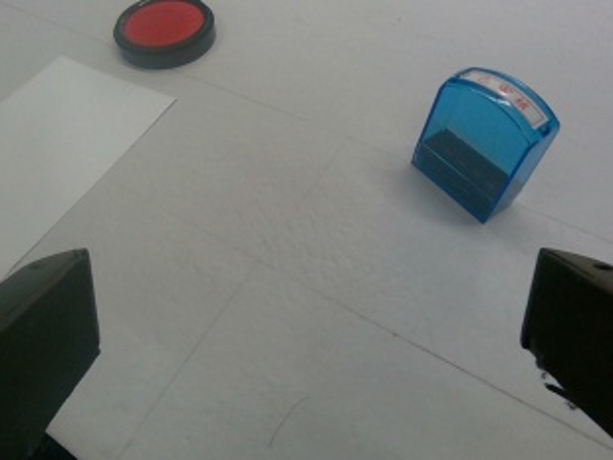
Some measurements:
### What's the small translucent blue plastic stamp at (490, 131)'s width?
I'd put it at 5.0 centimeters.

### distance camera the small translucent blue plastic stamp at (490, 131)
Around 17.9 centimeters.

